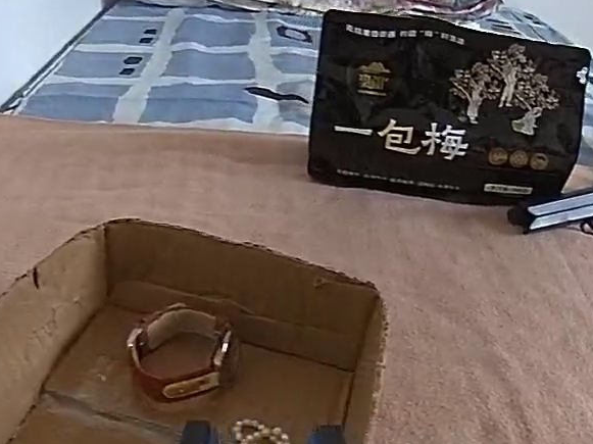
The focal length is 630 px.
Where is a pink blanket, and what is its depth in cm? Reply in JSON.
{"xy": [512, 341], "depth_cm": 38.9}
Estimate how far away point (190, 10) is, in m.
1.068
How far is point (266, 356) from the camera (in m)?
0.357
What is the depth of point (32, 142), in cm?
54.1
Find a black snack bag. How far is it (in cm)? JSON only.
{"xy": [422, 106], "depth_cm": 49.4}
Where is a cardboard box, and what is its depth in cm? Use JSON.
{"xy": [37, 401], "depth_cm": 31.2}
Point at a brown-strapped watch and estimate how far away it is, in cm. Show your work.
Position in the image: (179, 317)
Endpoints: (132, 367), (234, 333)
Span in pixels = sqrt((234 - 132)**2 + (367 - 333)**2) = 108 px
Physical span ~ 5.9 cm
Distance = focal length * physical span / span in pixels = 630 * 5.9 / 108 = 34.4 cm
